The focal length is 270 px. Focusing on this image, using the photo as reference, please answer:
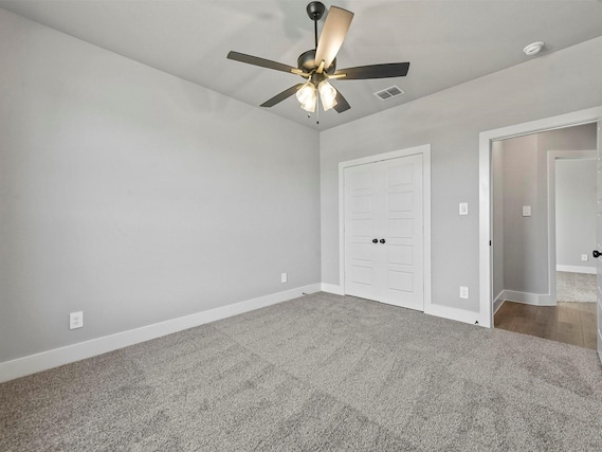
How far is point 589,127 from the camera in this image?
382 centimetres

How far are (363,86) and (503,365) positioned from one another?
2835 mm

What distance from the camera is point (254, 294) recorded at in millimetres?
3481

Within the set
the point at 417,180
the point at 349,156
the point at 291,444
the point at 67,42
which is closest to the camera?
the point at 291,444

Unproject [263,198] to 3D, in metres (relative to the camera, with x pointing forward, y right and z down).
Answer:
(3.61, -0.49, -0.36)

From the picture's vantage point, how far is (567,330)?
8.74ft

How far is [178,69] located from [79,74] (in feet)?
2.60

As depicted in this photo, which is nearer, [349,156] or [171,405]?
[171,405]

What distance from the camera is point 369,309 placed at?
338 cm

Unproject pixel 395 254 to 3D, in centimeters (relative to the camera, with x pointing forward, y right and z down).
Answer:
(356, 123, 37)

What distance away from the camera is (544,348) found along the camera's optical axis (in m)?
2.29

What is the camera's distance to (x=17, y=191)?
199cm

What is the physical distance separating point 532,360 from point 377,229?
2.06 meters

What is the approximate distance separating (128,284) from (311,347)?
174 cm

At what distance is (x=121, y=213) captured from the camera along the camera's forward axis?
2.46 meters

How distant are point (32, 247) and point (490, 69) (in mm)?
4227

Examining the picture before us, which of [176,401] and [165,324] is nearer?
[176,401]

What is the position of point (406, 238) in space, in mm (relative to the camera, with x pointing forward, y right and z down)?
(3434, 1335, 160)

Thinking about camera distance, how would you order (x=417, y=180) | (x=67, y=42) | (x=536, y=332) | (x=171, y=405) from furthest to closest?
1. (x=417, y=180)
2. (x=536, y=332)
3. (x=67, y=42)
4. (x=171, y=405)

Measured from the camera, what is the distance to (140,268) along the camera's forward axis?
8.43 ft

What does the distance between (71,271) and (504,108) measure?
4.15 meters

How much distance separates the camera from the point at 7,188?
196 centimetres
